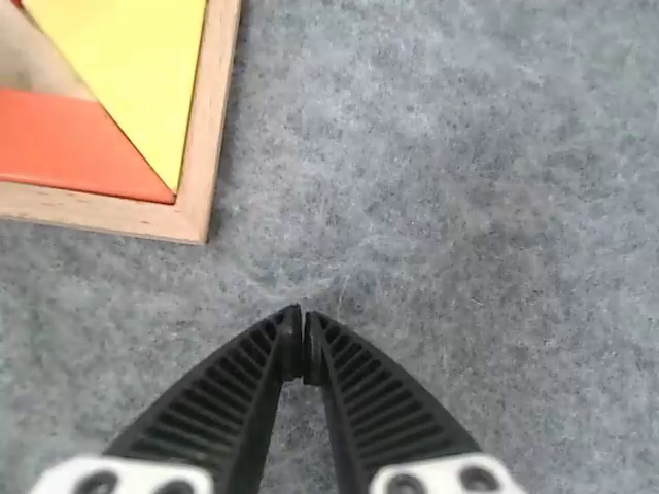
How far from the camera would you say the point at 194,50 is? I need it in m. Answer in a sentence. From the viewpoint of this photo, the point at 194,50 is 0.142 meters away.
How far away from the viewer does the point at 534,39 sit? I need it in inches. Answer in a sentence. The range from the camera to the point at 534,39 is 6.6 inches.
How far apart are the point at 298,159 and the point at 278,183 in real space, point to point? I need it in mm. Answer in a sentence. The direct distance between the point at 298,159 and the point at 278,183 works out to 10 millimeters.
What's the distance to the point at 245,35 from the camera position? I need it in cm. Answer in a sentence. From where the picture was taken, the point at 245,35 is about 15.0 centimeters away.
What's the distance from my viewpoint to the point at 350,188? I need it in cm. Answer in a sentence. The point at 350,188 lies at roughly 14.9 centimeters from the camera.
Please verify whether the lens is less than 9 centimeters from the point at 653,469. Nope
